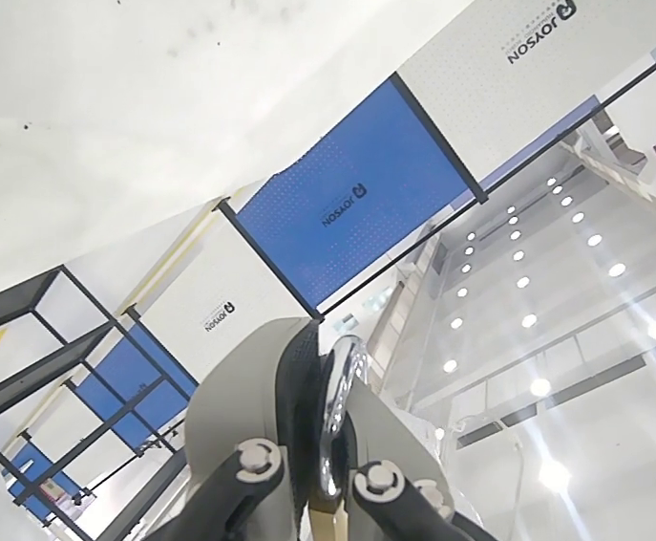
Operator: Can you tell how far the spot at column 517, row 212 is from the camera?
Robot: 33.8 ft
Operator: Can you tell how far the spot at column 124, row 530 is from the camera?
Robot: 5.0 ft
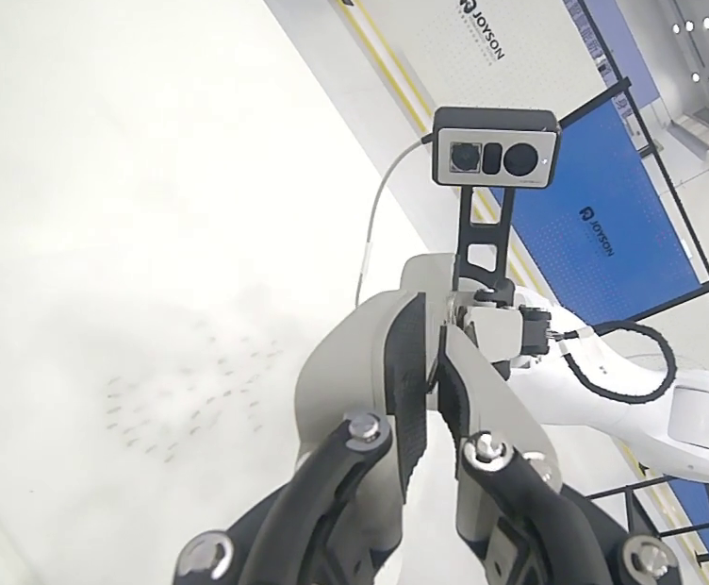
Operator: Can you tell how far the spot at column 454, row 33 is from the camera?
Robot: 9.0 ft
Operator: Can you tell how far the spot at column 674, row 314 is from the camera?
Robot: 9.5 ft
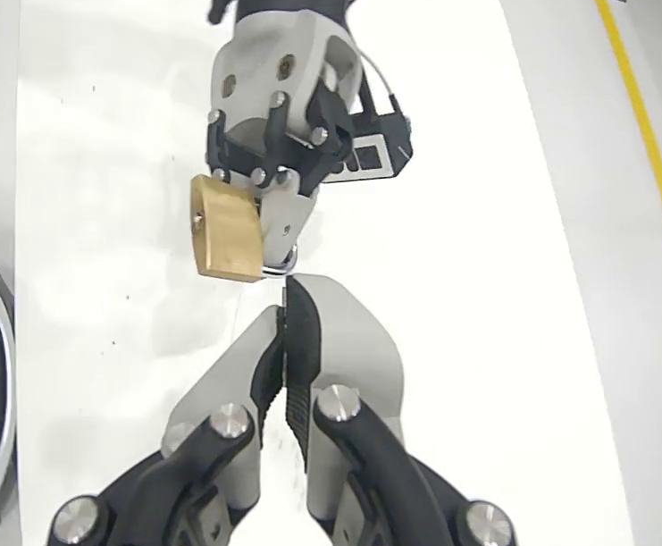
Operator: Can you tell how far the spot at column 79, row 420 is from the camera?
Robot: 1.0 ft
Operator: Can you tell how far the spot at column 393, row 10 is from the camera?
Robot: 1.8 ft
